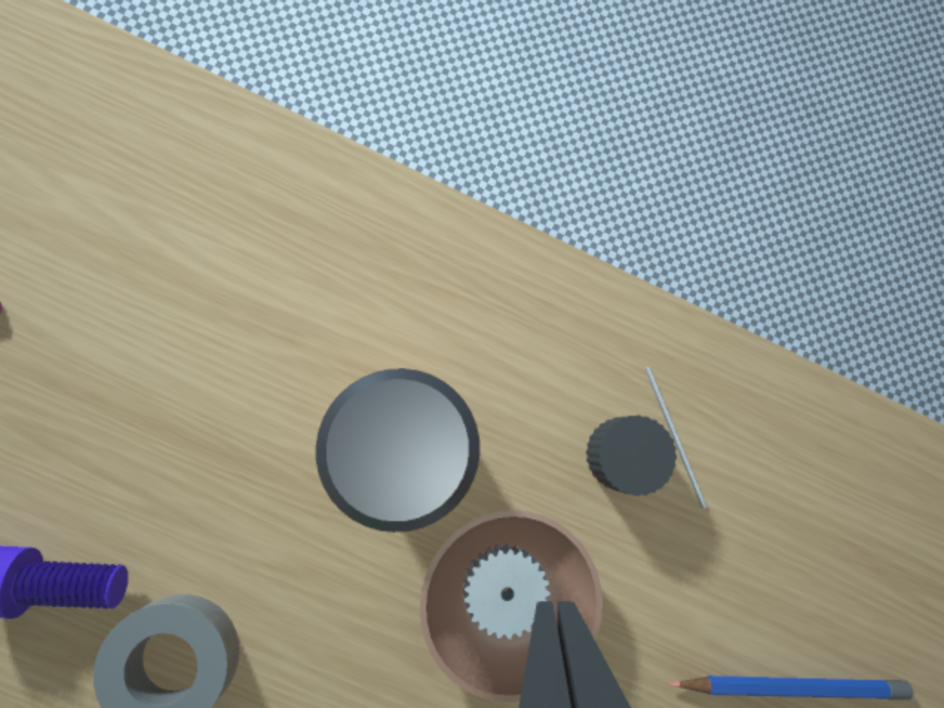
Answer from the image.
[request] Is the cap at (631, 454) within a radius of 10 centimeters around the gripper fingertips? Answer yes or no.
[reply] No
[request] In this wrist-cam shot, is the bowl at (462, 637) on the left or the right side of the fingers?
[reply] Left, judging by the image.
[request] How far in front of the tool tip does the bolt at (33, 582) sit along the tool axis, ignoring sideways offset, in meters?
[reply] 0.143 meters ahead.
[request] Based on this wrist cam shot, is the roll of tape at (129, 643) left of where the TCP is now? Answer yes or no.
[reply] Yes
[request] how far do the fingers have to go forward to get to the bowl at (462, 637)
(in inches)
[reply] Approximately 6.5 inches.
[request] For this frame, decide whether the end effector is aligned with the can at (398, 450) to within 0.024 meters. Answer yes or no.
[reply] No
